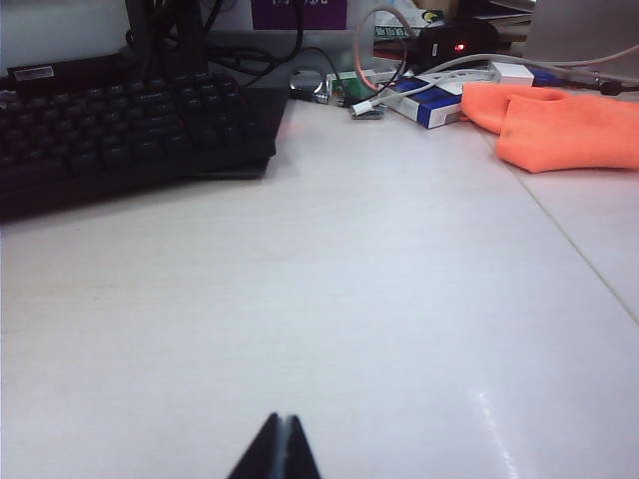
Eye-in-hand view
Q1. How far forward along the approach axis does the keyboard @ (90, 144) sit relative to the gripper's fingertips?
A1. 29.7 centimetres

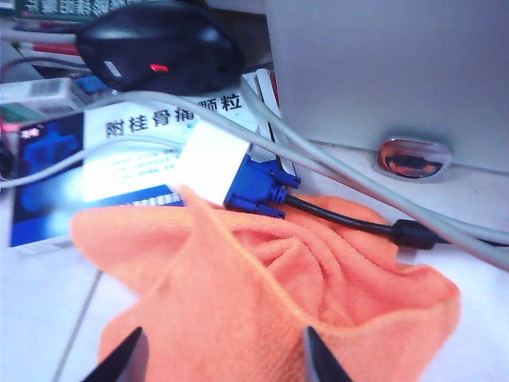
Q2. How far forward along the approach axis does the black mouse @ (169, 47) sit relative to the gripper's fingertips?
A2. 17.8 centimetres

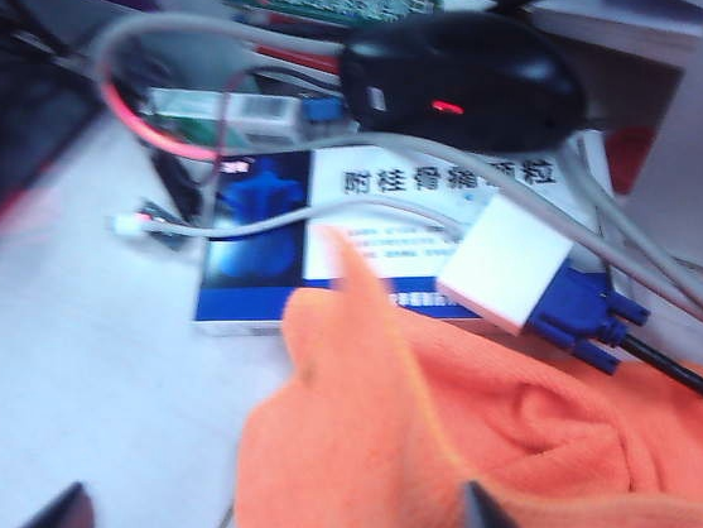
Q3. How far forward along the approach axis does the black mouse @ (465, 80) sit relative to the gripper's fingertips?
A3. 19.1 centimetres

